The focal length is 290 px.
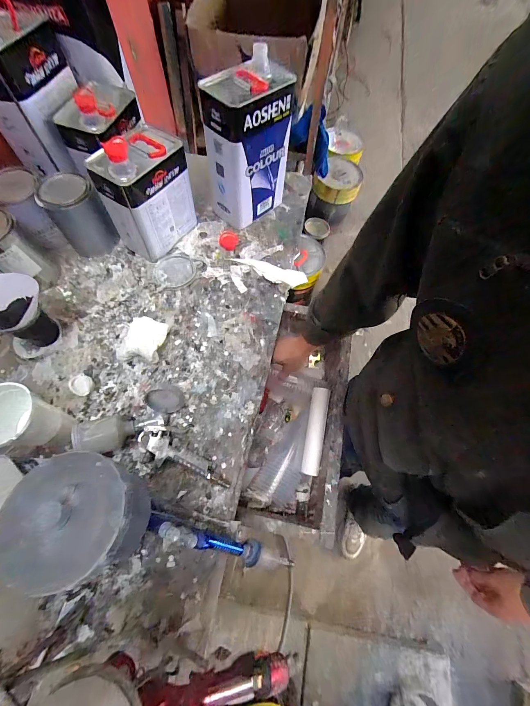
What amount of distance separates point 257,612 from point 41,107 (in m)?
1.550

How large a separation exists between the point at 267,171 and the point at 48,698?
0.812 meters

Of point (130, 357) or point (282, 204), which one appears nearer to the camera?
point (130, 357)

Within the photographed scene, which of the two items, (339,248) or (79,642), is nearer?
(79,642)

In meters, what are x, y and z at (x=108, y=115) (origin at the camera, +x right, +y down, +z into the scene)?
(-0.324, -0.493, 0.595)

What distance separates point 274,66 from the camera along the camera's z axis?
0.547 m

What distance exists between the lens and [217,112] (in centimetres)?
51.6

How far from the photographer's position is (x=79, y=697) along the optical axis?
0.216 m

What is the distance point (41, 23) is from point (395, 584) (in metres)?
1.948

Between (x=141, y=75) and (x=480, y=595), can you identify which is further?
(x=141, y=75)

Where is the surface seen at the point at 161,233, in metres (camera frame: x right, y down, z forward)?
(-0.222, -0.257, 0.616)

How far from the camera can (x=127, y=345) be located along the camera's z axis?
51.5cm

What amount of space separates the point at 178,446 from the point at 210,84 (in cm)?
64.9

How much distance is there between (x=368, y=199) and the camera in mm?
1612

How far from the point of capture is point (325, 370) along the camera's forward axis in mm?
780

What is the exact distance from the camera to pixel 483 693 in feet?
3.637

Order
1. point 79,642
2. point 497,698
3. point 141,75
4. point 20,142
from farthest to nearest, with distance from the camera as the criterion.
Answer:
point 497,698, point 141,75, point 20,142, point 79,642

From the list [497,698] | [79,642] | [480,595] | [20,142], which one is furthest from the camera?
[497,698]

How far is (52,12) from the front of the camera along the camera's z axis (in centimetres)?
53.9

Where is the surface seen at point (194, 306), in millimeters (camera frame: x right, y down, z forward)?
(-150, -99, 609)

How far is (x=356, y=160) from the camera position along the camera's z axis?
154.6 centimetres

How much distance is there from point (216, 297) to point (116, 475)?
0.434 metres

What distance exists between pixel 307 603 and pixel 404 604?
392 millimetres
